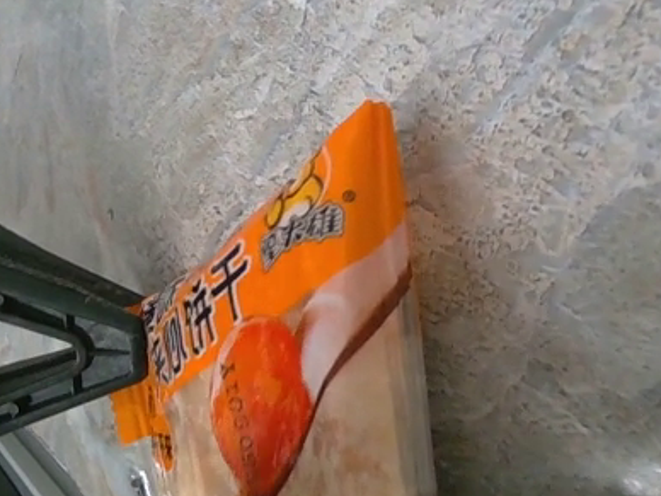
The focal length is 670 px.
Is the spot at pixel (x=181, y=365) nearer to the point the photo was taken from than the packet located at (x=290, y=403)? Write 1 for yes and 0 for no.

0

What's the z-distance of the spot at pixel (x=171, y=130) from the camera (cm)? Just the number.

16

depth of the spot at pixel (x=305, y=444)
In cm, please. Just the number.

8

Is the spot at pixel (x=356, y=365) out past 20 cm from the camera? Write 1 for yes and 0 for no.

0

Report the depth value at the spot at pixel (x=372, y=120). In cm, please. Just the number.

8

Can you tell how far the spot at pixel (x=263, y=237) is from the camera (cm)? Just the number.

10

